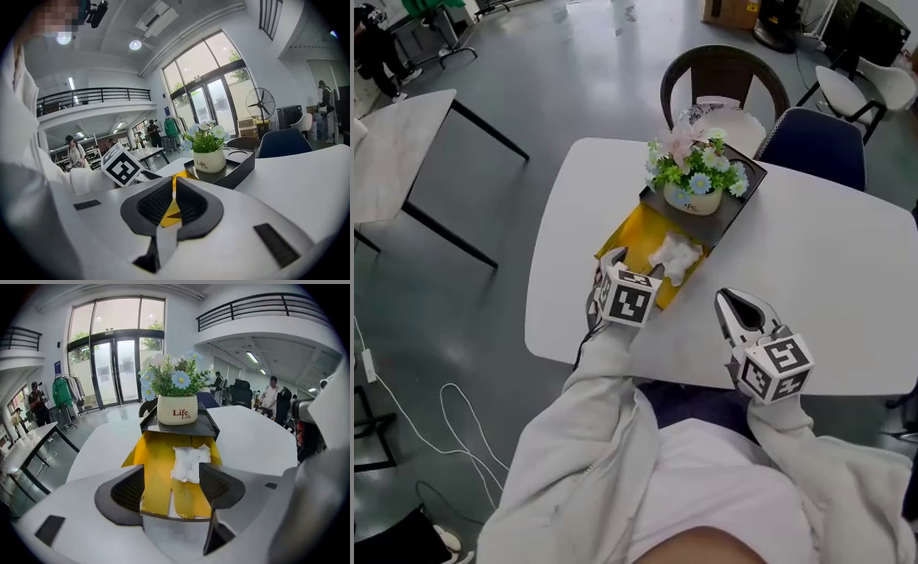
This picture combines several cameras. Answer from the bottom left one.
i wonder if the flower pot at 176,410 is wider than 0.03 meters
Yes
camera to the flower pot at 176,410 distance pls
Looking through the camera, the flower pot at 176,410 is about 0.202 meters away.
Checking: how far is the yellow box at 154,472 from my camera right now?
Measured from the camera, the yellow box at 154,472 is 0.170 meters away.
